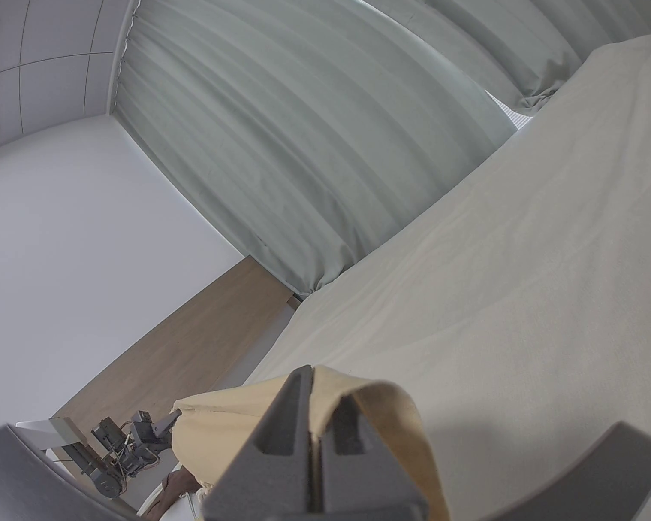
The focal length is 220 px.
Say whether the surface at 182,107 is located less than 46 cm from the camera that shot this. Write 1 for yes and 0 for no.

0

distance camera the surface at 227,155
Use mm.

1130 mm

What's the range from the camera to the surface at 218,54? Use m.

0.813 m

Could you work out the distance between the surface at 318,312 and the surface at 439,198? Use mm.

705 mm

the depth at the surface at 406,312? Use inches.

16.7 in

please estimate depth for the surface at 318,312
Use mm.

952 mm

